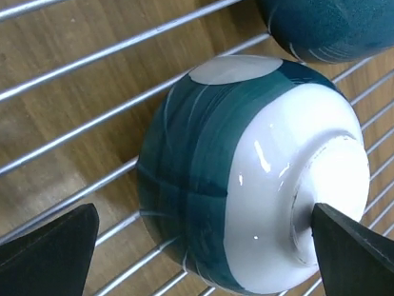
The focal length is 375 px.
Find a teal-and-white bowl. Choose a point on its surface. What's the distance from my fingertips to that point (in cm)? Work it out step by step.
Where the fingertips would meet: at (202, 212), depth ≈ 14.9 cm
Teal-and-white bowl: at (234, 161), depth ≈ 13.2 cm
Forward = object depth − fingertip depth = 13.2 − 14.9 = -1.7 cm
Right of the fingertips ≈ 1.2 cm
Down from the fingertips ≈ -2.0 cm
Distance = √(forward² + right² + down²) = √((-1.7)² + 1.2² + (-2.0)²) = 2.9 cm
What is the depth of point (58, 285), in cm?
11.3
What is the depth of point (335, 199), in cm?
15.0
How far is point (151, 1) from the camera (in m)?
0.20
